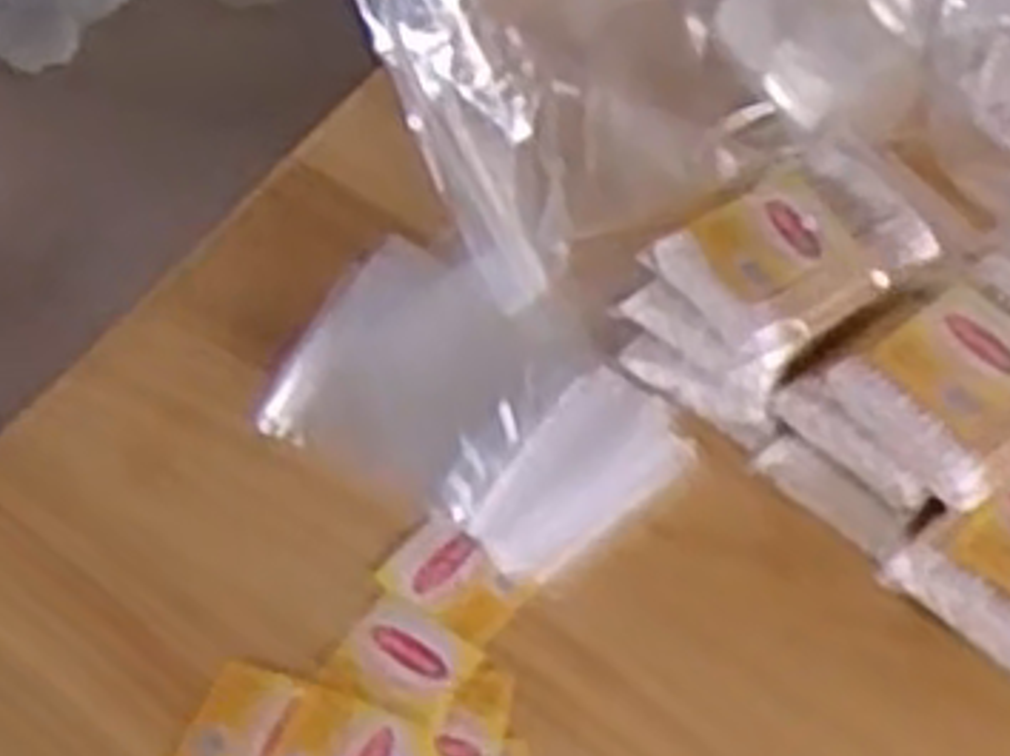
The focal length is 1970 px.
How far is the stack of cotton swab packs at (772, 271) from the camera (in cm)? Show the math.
Endpoints: (653, 390), (893, 162)
True size ≈ 10.9 cm
Size in pixels = sqrt((893 - 653)^2 + (390 - 162)^2) = 331 px
Distance = focal length * true size / size in pixels = 1970 * 10.9 / 331 = 64.9 cm
